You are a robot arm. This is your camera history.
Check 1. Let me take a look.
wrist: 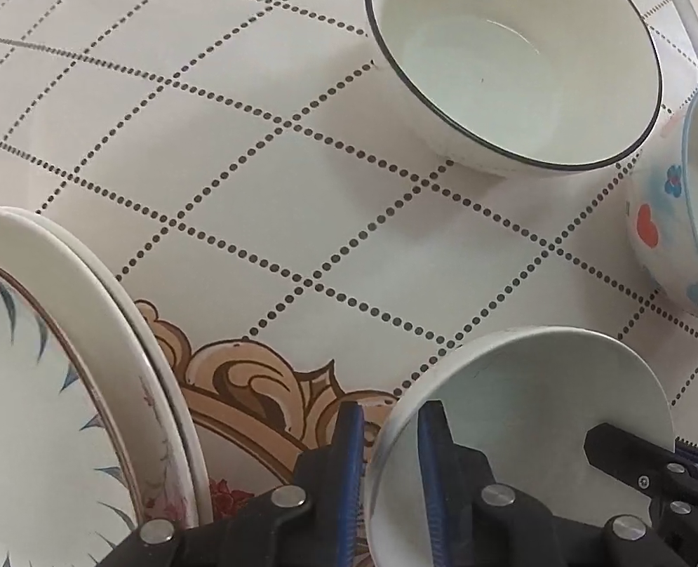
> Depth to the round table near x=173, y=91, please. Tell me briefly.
Roughly 16.9 centimetres from the viewpoint.
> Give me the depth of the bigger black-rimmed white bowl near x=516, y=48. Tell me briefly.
Close to 17.5 centimetres.
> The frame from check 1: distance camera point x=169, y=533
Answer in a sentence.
That's 6.7 centimetres.
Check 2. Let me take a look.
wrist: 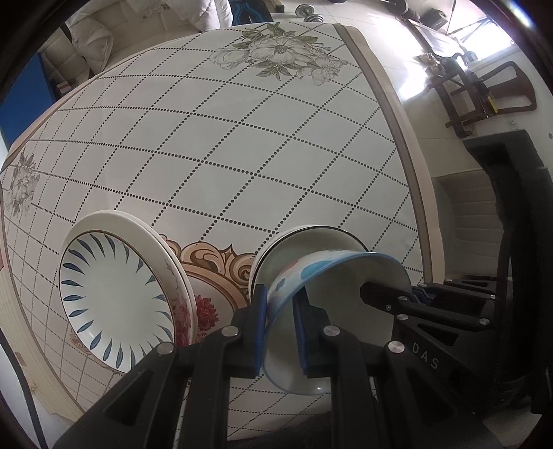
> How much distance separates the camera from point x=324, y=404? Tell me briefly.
Depth: 26.5 centimetres.
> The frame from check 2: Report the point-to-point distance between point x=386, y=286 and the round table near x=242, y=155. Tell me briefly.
Roughly 19.3 centimetres.
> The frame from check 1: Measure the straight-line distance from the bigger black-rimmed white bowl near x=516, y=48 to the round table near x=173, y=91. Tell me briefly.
Approximately 16.1 centimetres.
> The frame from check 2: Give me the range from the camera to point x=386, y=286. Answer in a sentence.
Point x=386, y=286 sits about 14.7 centimetres away.
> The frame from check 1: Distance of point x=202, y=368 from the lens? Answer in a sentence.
It's 16.5 centimetres away.
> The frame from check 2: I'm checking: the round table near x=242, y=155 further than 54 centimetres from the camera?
no
